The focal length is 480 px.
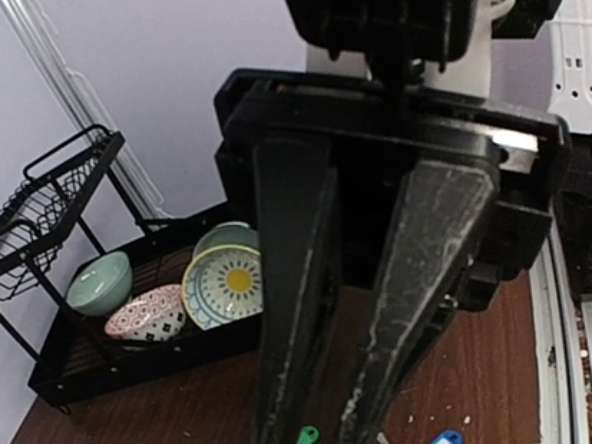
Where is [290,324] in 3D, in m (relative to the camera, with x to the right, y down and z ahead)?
(-0.001, 0.022, 0.100)

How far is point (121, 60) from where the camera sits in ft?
2.540

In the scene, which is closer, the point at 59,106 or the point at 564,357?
the point at 564,357

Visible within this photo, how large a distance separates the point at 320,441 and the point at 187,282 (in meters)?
0.241

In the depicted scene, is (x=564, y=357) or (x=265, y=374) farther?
(x=564, y=357)

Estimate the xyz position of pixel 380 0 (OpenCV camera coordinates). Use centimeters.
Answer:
(1.5, -3.9, 7.8)

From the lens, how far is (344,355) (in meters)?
0.499

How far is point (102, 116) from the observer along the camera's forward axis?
33.62 inches

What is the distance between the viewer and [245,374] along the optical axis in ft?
1.750

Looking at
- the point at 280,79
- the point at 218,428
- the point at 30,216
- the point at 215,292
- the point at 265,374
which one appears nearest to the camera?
the point at 265,374

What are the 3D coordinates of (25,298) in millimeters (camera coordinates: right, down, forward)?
(-430, 113, 675)

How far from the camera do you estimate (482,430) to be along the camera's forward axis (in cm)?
37.0

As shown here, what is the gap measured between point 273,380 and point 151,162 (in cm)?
86.8

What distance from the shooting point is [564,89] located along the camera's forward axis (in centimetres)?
38.8

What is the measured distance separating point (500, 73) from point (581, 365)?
396mm

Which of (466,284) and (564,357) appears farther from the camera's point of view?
(564,357)

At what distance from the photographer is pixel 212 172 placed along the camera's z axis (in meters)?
0.885

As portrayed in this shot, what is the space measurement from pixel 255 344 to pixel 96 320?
30.3 centimetres

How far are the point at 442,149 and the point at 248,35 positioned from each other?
653 mm

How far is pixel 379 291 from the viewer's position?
98 mm

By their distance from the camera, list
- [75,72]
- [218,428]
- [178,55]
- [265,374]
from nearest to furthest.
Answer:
[265,374], [218,428], [178,55], [75,72]

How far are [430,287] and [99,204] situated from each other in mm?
865

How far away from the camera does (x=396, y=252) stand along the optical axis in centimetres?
9.9
